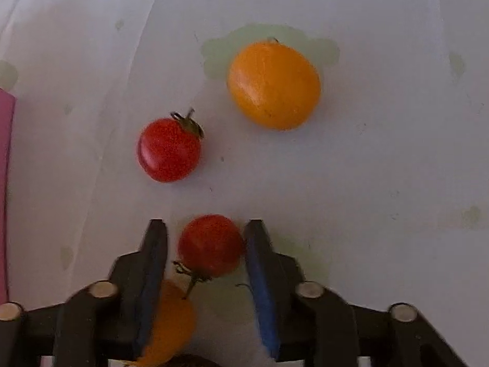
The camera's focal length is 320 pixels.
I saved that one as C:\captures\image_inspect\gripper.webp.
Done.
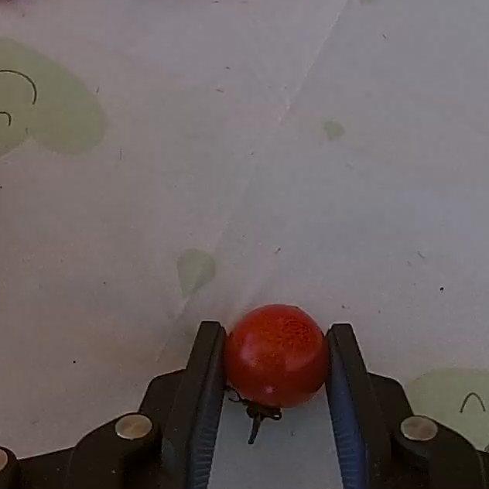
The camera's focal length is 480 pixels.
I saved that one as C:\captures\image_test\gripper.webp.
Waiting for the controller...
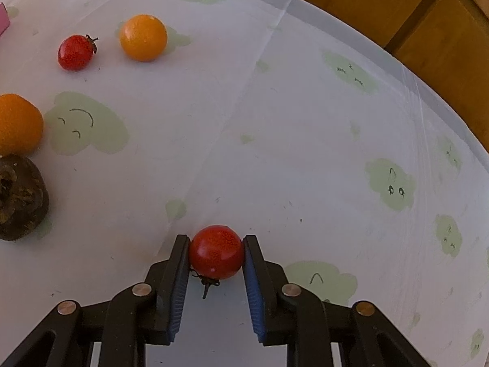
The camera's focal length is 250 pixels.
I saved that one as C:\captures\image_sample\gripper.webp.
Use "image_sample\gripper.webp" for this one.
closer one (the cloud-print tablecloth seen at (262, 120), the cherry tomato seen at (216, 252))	The cherry tomato.
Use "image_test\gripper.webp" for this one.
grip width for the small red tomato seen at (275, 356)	2.6 centimetres.
